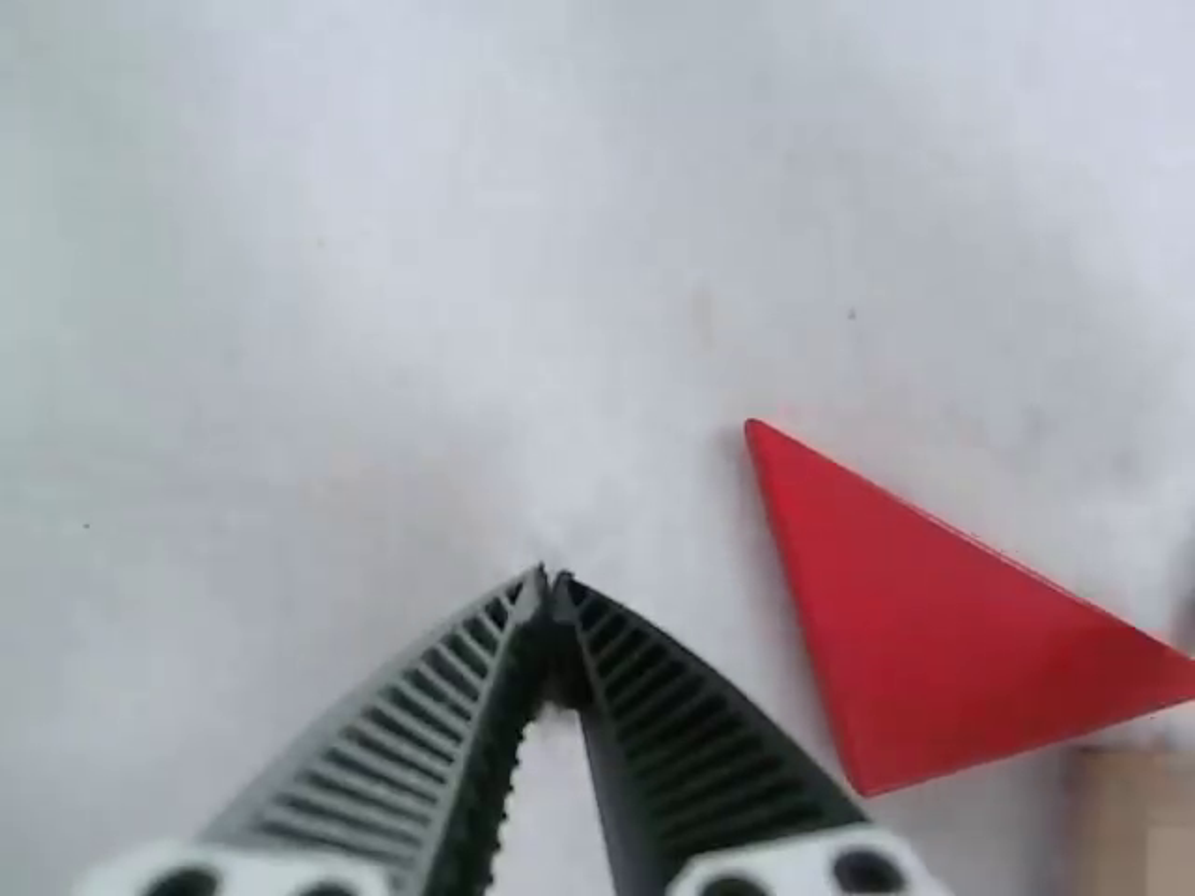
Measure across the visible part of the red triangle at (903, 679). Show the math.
True size ≈ 4.5 cm
Edge pixels: (850, 777), (979, 543)
Size in pixels = √((979 - 850)² + (777 - 543)²) = 267 px
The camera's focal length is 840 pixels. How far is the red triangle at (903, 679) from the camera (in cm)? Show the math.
Distance from the camera = focal length × true size / size in pixels = 840 × 4.5 / 267 = 14.2 cm
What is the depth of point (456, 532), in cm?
15.0
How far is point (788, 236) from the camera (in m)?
0.15
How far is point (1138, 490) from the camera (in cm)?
15.2
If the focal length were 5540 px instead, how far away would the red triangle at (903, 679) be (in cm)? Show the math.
Distance from the camera = focal length × true size / size in pixels = 5540 × 4.5 / 267 = 93.4 cm
